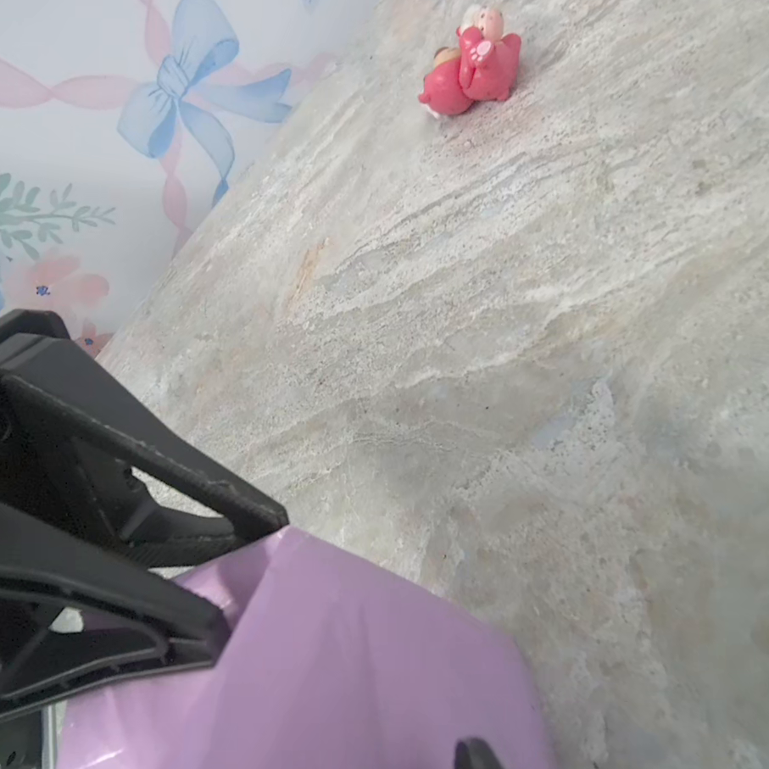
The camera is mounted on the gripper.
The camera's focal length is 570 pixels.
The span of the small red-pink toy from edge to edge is 5 centimeters.
